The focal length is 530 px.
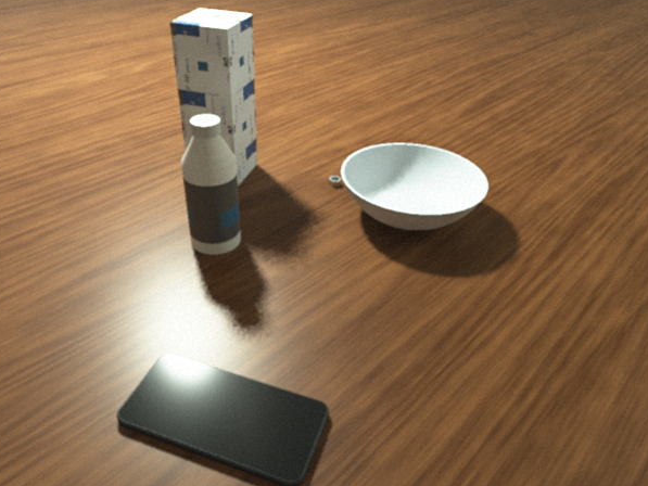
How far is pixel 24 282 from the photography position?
1.788 feet

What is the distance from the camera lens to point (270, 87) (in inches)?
40.96

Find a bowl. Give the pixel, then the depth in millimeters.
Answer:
(414,184), 729 millimeters

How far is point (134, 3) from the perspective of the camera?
1.570 m

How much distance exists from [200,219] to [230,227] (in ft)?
0.117

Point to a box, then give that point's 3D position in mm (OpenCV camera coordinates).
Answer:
(218, 78), at (-128, -200, 635)

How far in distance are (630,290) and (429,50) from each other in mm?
875

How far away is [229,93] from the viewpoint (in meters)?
0.642

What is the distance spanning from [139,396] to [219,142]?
260 mm

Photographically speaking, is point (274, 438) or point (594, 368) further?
point (594, 368)

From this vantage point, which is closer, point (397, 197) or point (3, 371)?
point (3, 371)

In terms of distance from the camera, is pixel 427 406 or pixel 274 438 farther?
pixel 427 406

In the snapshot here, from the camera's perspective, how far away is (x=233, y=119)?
2.183ft

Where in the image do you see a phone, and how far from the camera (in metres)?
[227, 419], 0.416 metres

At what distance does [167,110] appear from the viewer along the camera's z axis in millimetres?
928

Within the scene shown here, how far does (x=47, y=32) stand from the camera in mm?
1296

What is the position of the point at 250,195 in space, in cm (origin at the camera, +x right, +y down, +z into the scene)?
(-10.0, -6.4, 70.6)

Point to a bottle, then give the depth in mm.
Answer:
(211, 188), 548 mm

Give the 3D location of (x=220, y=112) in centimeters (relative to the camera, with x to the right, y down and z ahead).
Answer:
(-13.1, -16.5, 66.0)

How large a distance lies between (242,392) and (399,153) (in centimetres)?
42.3

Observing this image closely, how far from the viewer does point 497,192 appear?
29.22 inches
